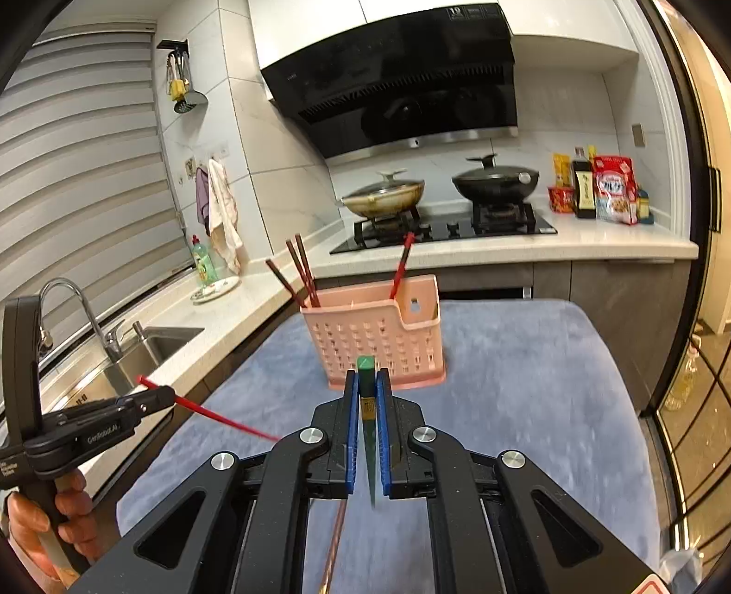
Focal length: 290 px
Depth-wise, which is further back, the brownish chopstick at (334, 543) or the green chopstick at (367, 365)?
Options: the brownish chopstick | the green chopstick
Answer:
the brownish chopstick
Range to the spot at (186, 392)?
Options: 474 mm | 696 mm
Answer:
474 mm
Need depth of the spot at (430, 206) from the camera.
Options: 2019 mm | 1269 mm
Answer:
1269 mm
